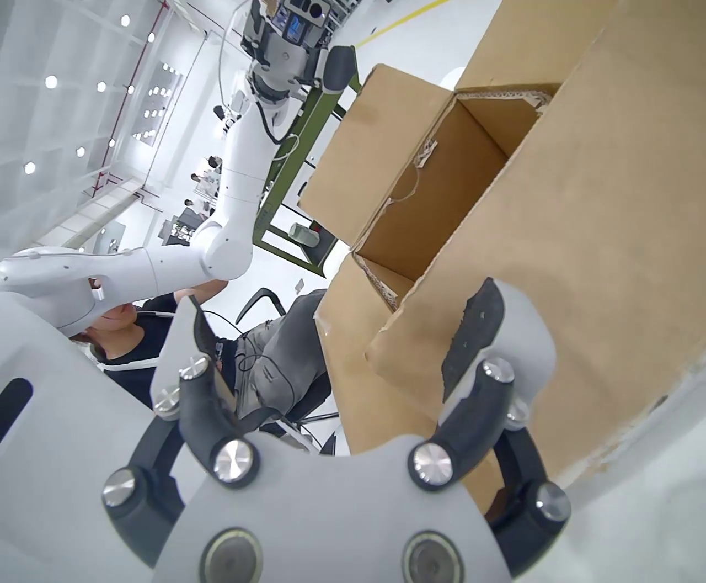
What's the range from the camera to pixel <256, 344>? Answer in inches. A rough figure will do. 36 inches
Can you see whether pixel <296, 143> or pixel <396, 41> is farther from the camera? Pixel <396, 41>
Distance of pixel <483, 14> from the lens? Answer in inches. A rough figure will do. 62 inches
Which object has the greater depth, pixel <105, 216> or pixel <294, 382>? Pixel <105, 216>
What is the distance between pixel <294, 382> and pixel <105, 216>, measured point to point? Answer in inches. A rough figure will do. 264 inches
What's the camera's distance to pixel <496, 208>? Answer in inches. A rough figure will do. 5 inches
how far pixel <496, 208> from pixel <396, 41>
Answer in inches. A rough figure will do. 136 inches
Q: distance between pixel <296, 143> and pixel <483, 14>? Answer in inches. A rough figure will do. 74 inches
